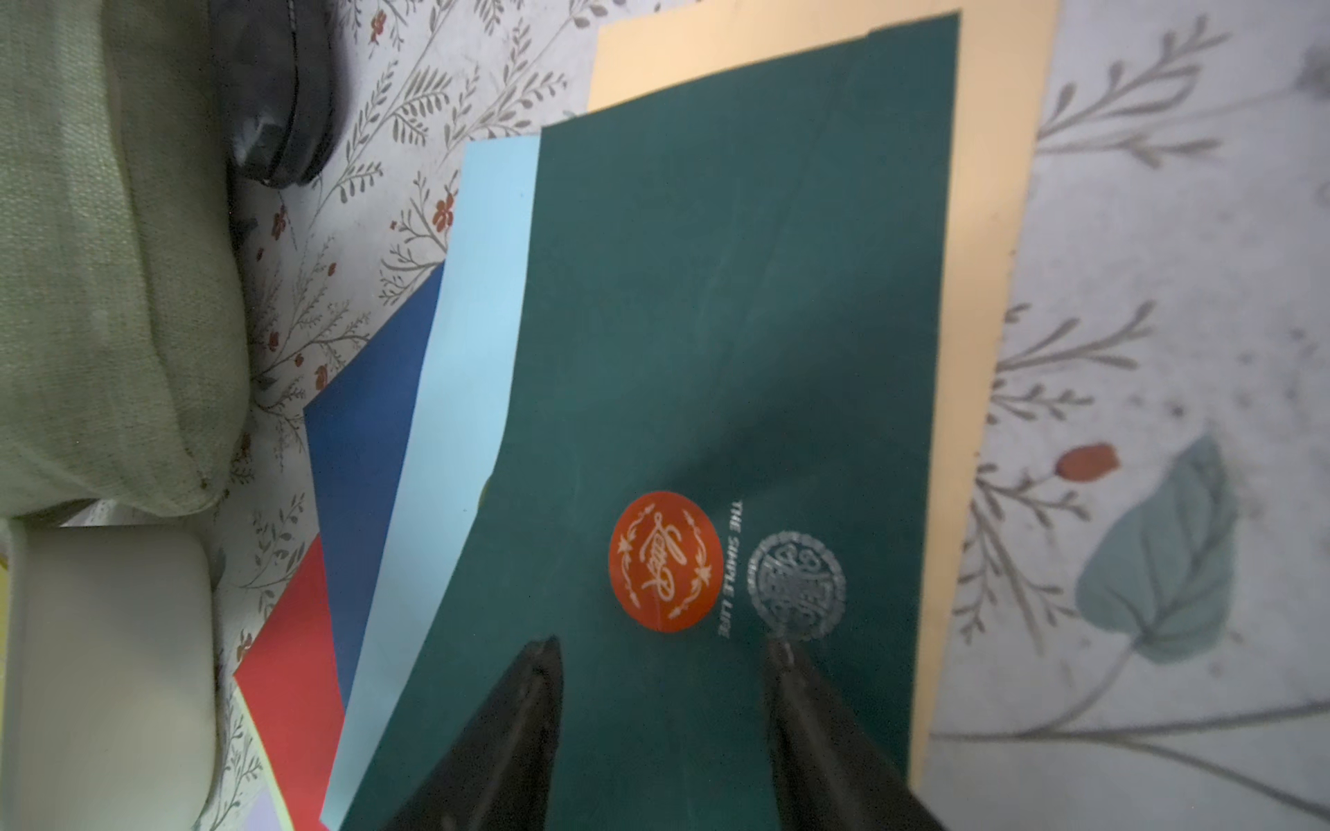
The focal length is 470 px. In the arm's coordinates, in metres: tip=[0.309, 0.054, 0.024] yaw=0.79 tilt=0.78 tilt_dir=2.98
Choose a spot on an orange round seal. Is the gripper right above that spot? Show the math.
Orange round seal: at (666, 561)
Going straight down, the gripper lands at: (695, 649)
Error right in the image ≈ -0.007 m
Error up in the image ≈ 0.018 m
Image right, in the arm's axes = (cos(yaw), sin(yaw)) = (cos(0.79), sin(0.79)) = (0.704, 0.710)
Image up, in the arm's axes = (-sin(yaw), cos(yaw)) = (-0.710, 0.704)
Move = error right · image right + error up · image up = -0.007 · (0.704, 0.710) + 0.018 · (-0.710, 0.704) = (-0.018, 0.008) m
Goal = tip + move = (0.309, 0.054) + (-0.018, 0.008) = (0.291, 0.062) m
Length of the move = √((-0.018)² + 0.008²) = 0.01970 m
Lined up (within 0.02 m)? 0.01970 < 0.02, so yes
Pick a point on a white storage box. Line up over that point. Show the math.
White storage box: at (108, 648)
Going straight down, the gripper lands at: (695, 649)
Error right in the image ≈ -0.277 m
Error up in the image ≈ -0.036 m
Image right, in the arm's axes = (cos(yaw), sin(yaw)) = (cos(0.79), sin(0.79)) = (0.704, 0.710)
Image up, in the arm's axes = (-sin(yaw), cos(yaw)) = (-0.710, 0.704)
Move = error right · image right + error up · image up = -0.277 · (0.704, 0.710) + (-0.036) · (-0.710, 0.704) = (-0.169, -0.222) m
Goal = tip + move = (0.309, 0.054) + (-0.169, -0.222) = (0.140, -0.168) m
Length of the move = √((-0.169)² + (-0.222)²) = 0.279 m
Lined up to begin with (within 0.02 m)? 0.279 ≥ 0.02, so no
